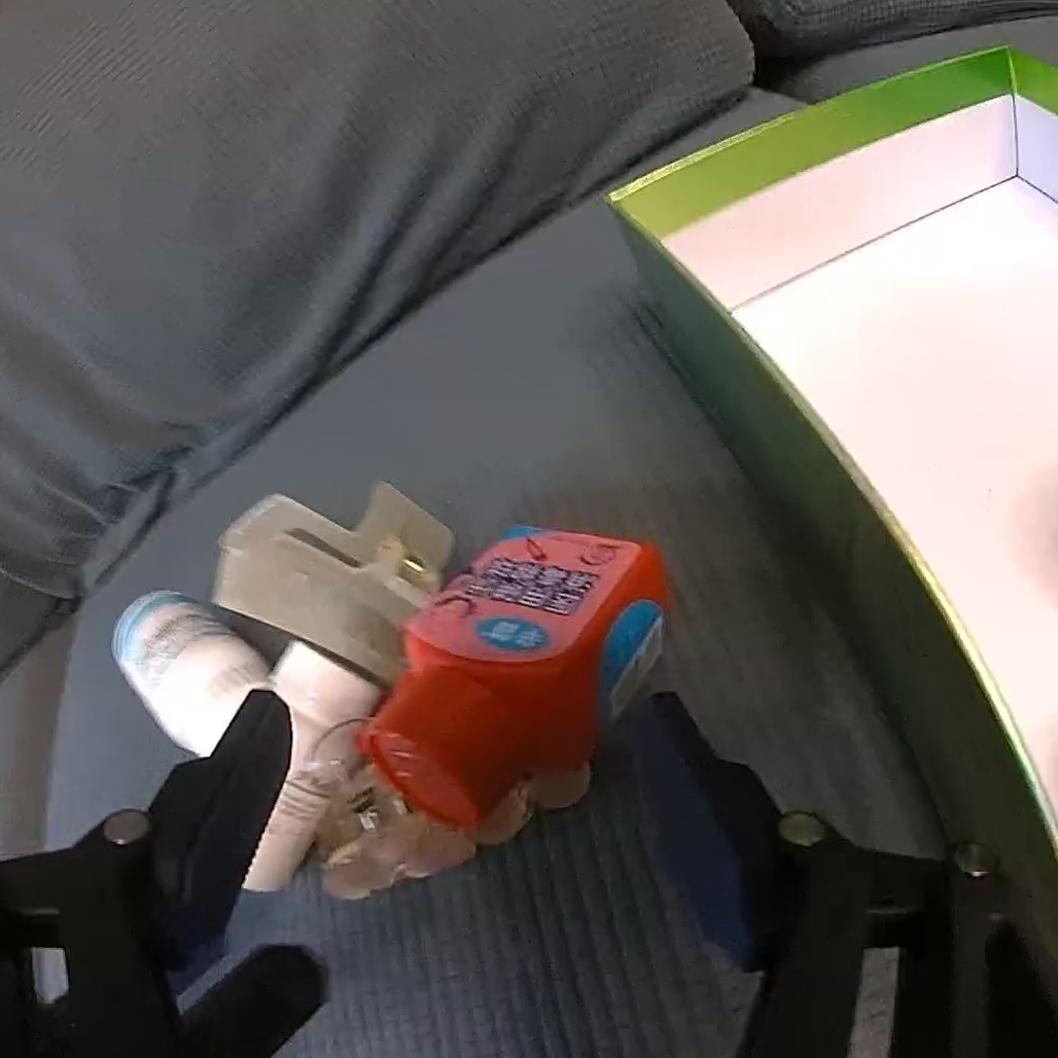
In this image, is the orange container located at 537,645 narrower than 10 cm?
yes
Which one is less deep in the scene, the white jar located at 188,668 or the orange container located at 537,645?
the orange container
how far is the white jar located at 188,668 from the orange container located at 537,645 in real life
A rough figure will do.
approximately 15 cm
